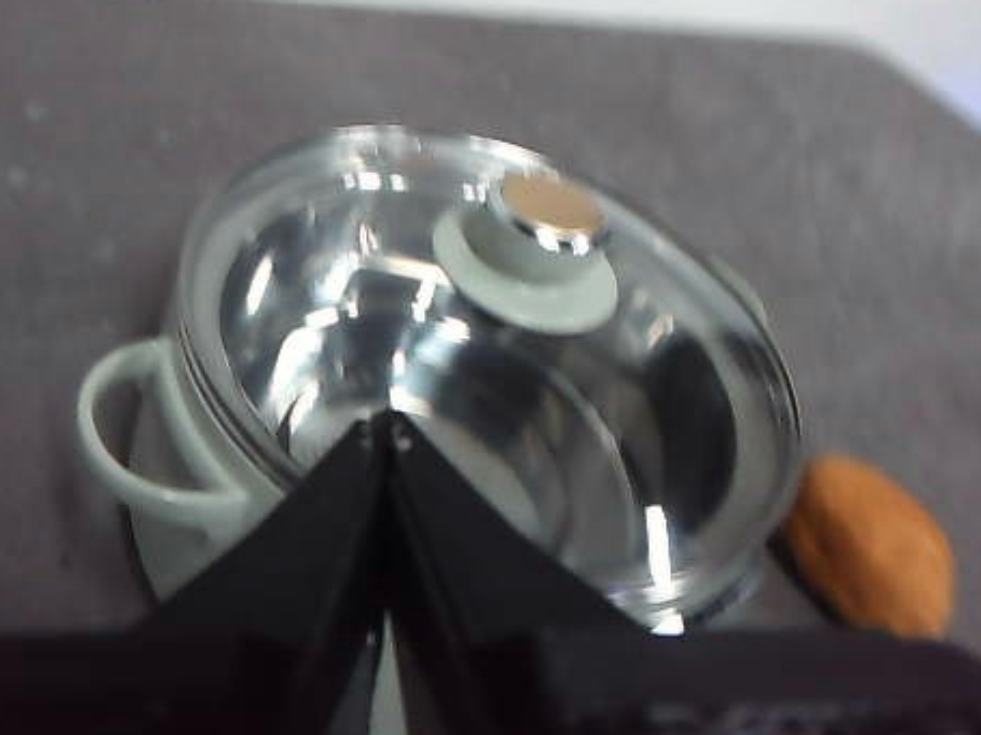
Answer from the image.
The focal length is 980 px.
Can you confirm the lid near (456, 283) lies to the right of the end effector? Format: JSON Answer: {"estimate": true}
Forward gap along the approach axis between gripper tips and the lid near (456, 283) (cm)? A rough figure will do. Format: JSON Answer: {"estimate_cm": 20}
